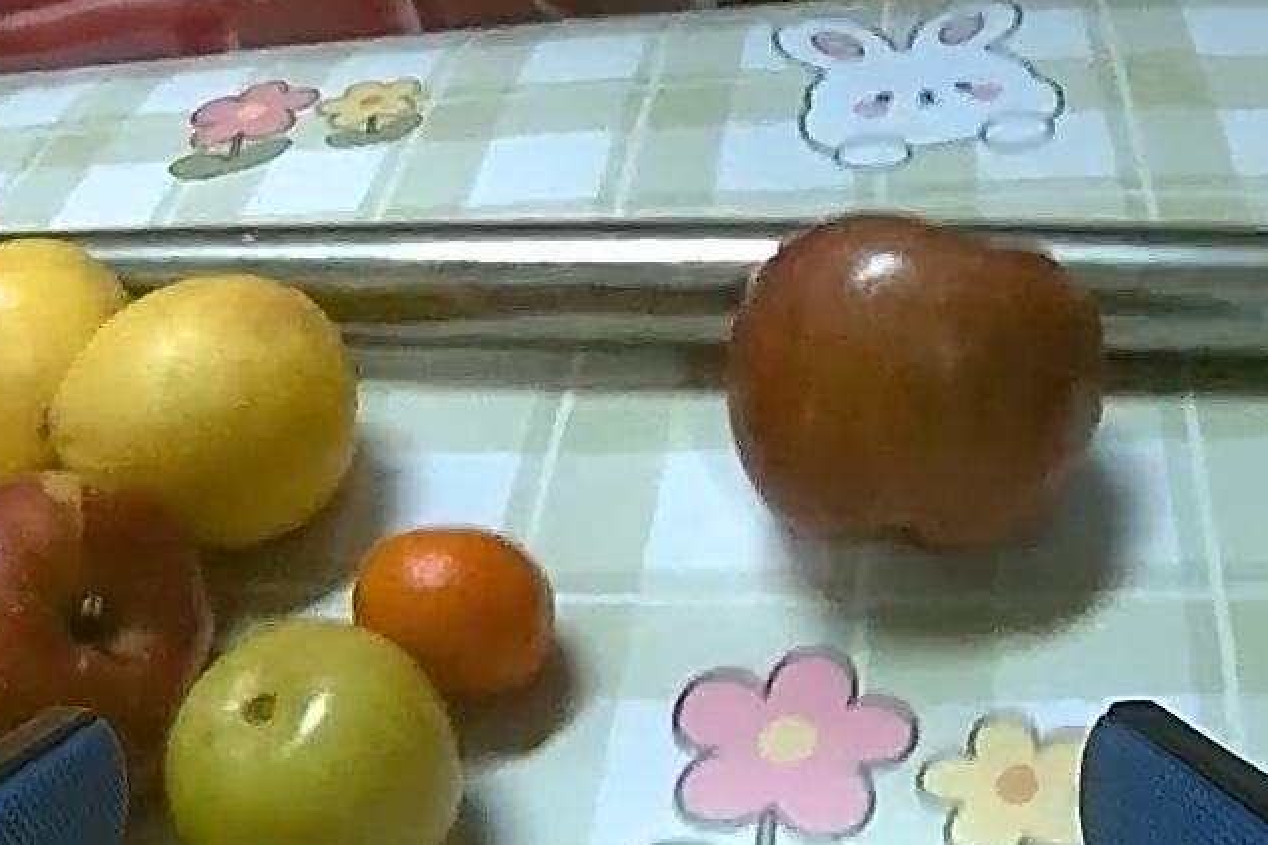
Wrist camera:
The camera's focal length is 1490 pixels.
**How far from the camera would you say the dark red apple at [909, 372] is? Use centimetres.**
23.8 cm

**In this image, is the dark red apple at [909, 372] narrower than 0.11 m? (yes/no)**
yes

